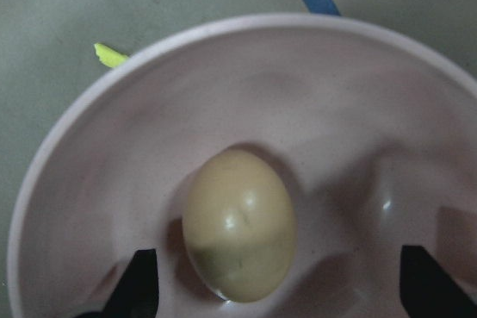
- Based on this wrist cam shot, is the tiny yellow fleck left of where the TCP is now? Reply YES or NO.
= YES.
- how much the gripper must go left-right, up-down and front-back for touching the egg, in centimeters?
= left 1.5, up 2.0, back 1.7
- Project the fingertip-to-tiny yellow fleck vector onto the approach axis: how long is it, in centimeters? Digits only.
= 1.3
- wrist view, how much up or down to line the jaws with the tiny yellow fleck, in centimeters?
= up 8.1
